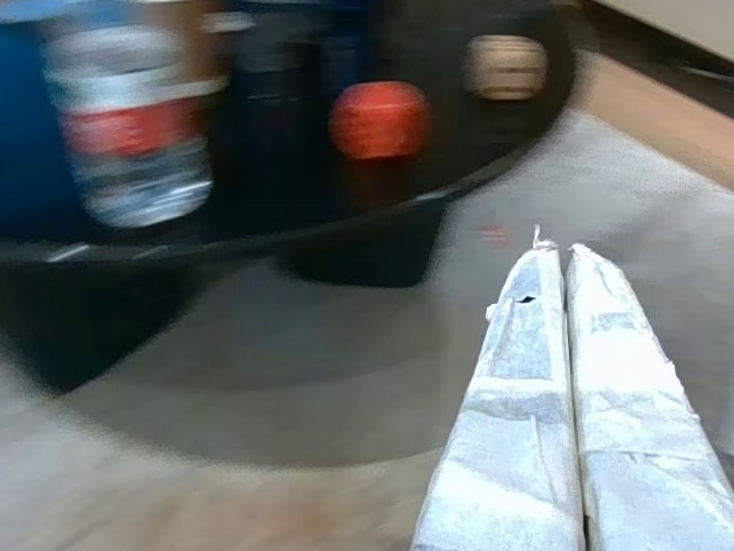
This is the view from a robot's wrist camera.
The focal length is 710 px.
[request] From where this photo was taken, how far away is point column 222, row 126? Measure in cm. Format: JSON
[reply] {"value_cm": 66.0}
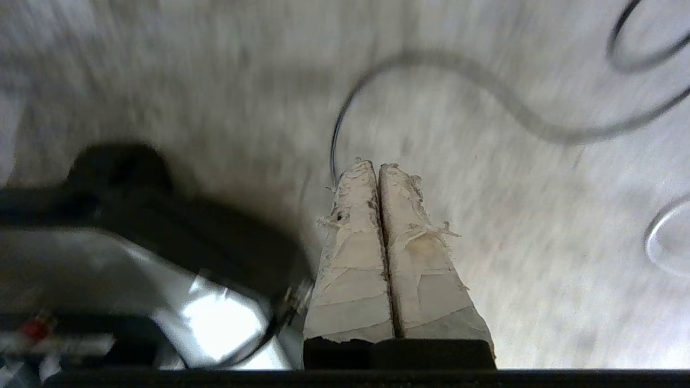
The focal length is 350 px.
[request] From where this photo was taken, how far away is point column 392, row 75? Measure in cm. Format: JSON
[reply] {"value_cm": 46.0}
